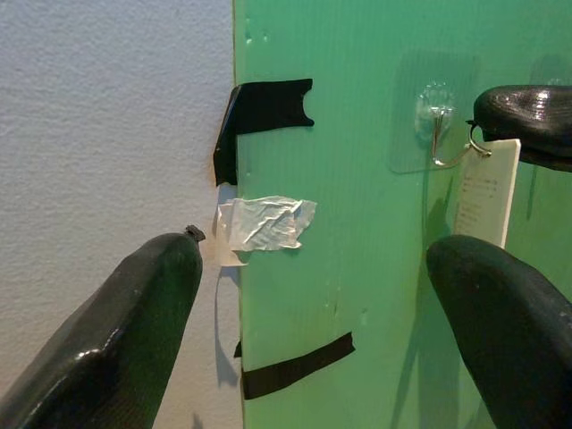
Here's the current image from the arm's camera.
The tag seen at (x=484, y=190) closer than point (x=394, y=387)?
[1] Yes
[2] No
[1]
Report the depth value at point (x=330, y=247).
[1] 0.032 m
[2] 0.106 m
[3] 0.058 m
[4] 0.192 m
[4]
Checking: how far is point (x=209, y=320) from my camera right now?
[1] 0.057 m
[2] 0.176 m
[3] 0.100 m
[2]
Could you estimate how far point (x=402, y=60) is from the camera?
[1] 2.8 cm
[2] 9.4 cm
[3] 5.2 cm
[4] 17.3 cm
[4]
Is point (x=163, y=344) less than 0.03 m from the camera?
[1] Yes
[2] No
[2]
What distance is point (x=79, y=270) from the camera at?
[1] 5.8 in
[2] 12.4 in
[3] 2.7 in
[1]
